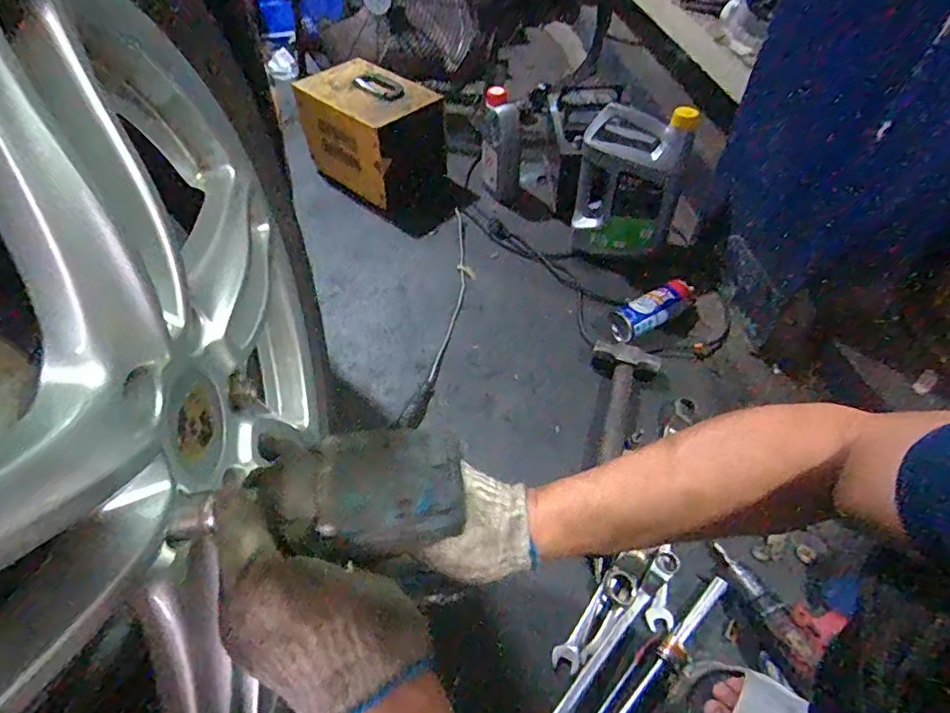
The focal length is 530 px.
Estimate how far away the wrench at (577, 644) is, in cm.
69.2
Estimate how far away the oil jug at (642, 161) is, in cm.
105.6
